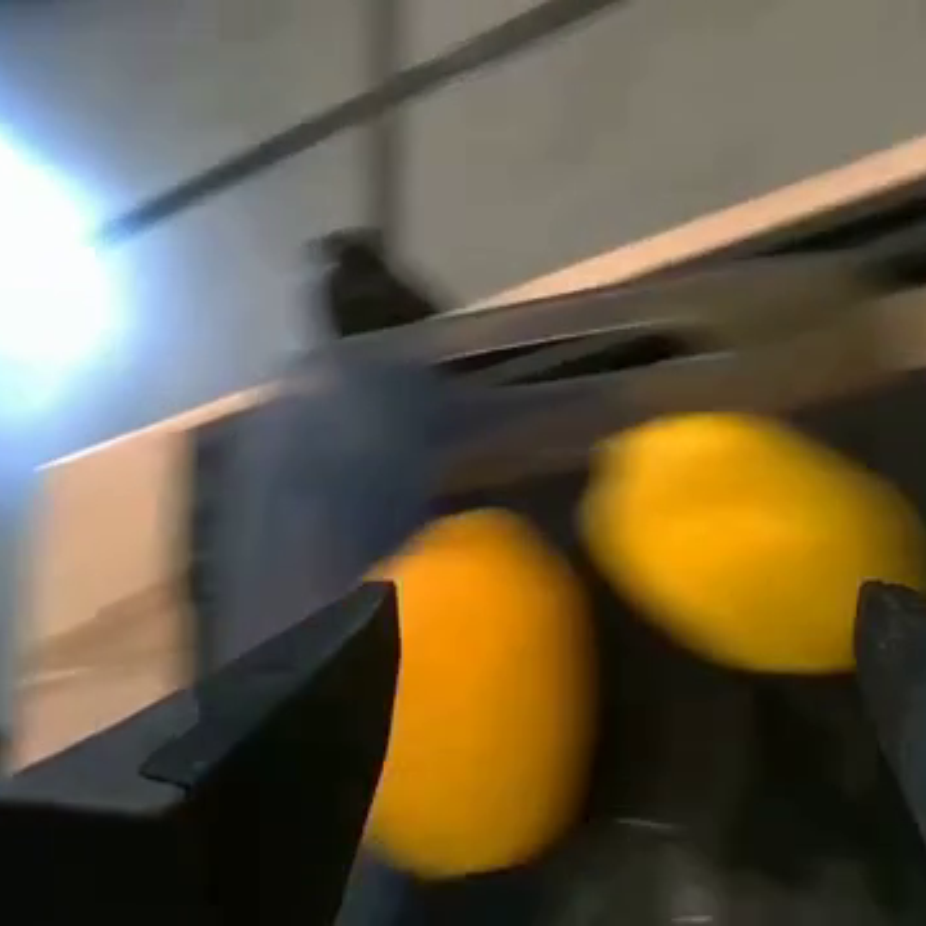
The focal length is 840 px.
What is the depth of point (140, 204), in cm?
187.9
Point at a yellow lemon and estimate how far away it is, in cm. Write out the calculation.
Position in the image: (744, 526)
Endpoints: (694, 650), (806, 438)
Apparent size = √((806 − 694)² + (650 − 438)²) = 240 px
Physical size ≈ 4.9 cm
Depth = focal length × physical size / apparent size = 840 × 4.9 / 240 = 17.1 cm
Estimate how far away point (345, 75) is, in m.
1.658
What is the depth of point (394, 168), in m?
1.531
